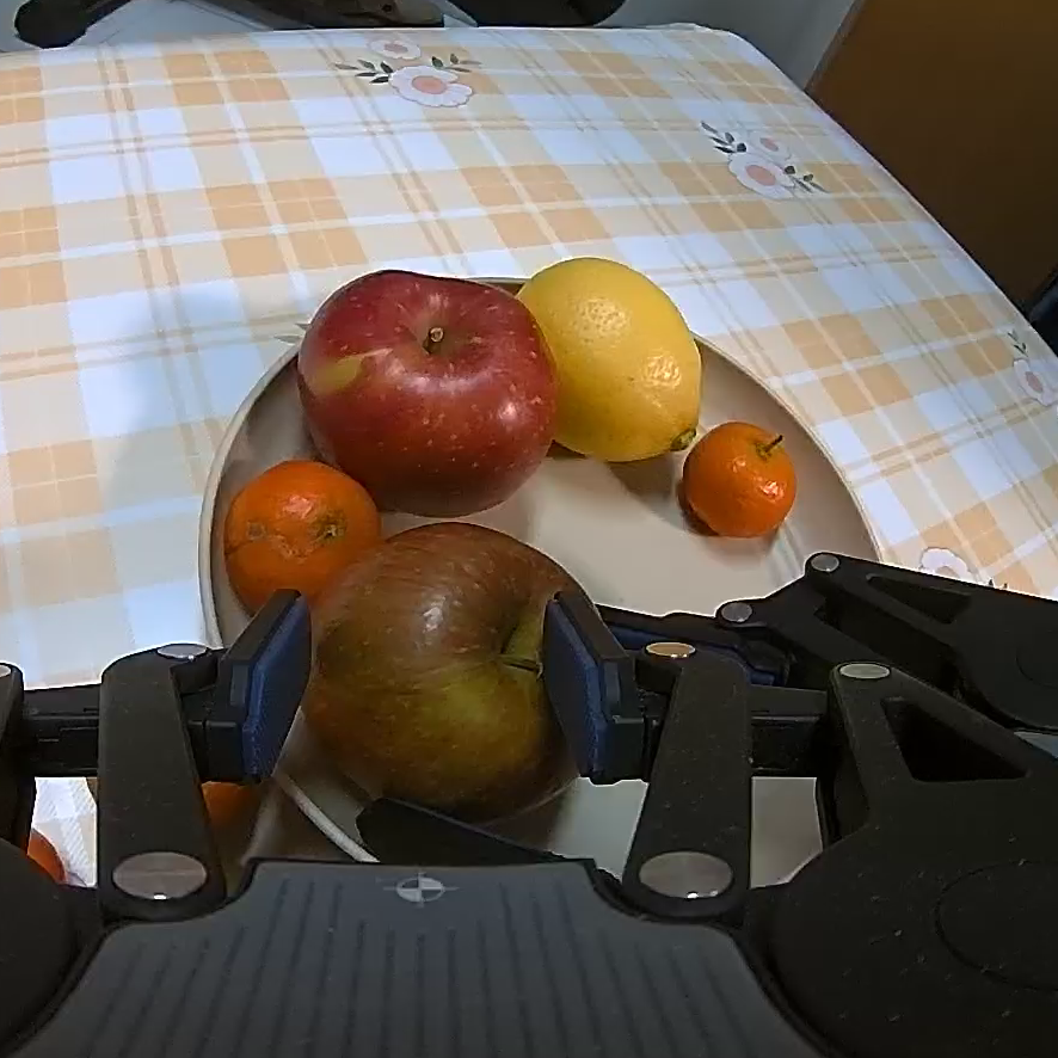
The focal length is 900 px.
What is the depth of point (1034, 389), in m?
0.371
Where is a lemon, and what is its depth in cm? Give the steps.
Position in the image: (622, 350)
Opposite edges: (591, 258), (643, 457)
Span in pixels = √((643 − 591)² + (457 − 258)²) = 206 px
True span ≈ 5.9 cm
Depth = focal length × true span / span in pixels = 900 × 5.9 / 206 = 25.8 cm
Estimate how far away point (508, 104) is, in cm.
40.1
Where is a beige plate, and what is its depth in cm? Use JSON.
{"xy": [616, 528], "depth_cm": 25.9}
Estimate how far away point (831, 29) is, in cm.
117.2
